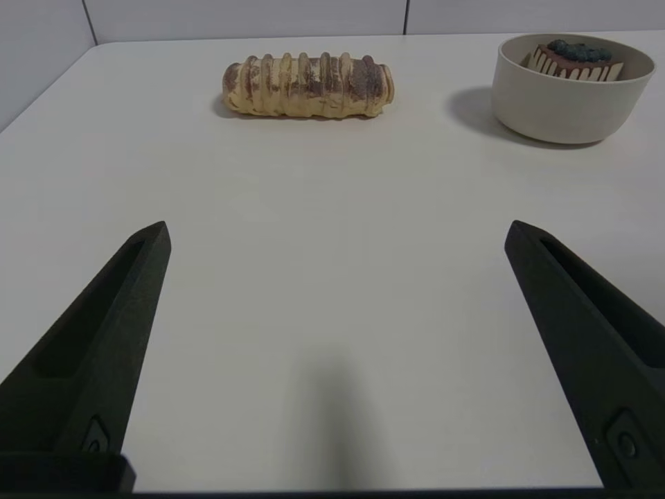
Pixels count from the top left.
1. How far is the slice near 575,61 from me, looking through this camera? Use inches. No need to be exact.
14
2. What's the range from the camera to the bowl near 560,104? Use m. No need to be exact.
0.34
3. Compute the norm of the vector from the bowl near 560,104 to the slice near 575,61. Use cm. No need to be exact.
5
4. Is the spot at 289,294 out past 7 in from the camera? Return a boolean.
true
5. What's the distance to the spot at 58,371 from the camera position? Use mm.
73
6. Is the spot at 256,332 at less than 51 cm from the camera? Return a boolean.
true
